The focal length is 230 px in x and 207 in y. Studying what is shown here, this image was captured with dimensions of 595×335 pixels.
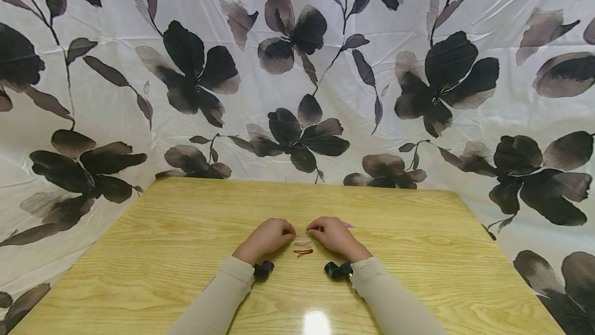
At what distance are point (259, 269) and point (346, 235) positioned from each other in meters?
0.20

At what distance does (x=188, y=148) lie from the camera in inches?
28.00

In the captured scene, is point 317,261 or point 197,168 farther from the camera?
point 197,168

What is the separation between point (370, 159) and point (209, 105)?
481mm

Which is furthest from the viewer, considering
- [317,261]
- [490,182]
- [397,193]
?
[397,193]

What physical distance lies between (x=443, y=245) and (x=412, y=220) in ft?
0.31

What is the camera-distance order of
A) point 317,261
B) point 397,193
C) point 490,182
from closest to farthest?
1. point 317,261
2. point 490,182
3. point 397,193

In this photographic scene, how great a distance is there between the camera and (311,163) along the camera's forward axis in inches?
27.63

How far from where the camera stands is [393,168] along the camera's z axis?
68.7cm

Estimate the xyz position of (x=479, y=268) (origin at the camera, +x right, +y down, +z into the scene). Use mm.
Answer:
(406, 264, 527)

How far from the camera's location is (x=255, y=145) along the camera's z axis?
2.192 feet

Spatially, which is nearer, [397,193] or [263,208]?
[263,208]

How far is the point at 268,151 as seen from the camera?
68.1 cm

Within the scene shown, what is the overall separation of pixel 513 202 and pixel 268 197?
24.95 inches

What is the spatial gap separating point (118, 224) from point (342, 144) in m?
0.65

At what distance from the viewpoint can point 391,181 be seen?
0.74 meters

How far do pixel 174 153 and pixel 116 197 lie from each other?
199 millimetres

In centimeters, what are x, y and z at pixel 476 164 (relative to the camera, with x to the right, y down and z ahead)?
(45.6, -0.7, 60.2)

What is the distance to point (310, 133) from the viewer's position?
0.64 metres

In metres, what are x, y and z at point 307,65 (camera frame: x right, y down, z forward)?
(0.005, -0.253, 0.512)

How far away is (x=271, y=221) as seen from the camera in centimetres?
50.7

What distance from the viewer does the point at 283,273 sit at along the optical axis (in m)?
0.50

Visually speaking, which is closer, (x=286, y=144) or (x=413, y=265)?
(x=413, y=265)
